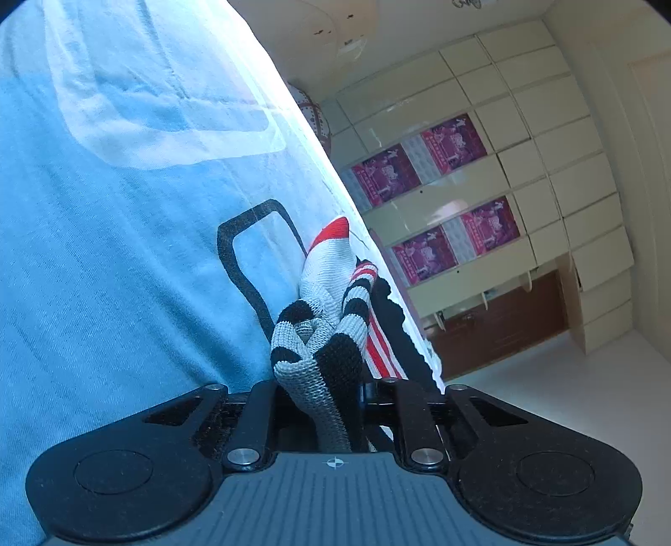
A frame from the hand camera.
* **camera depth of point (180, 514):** 0.04 metres
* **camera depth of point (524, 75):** 1.75 metres
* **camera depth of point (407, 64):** 1.93 metres
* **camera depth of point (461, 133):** 2.09 metres
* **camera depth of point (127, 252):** 0.08 metres
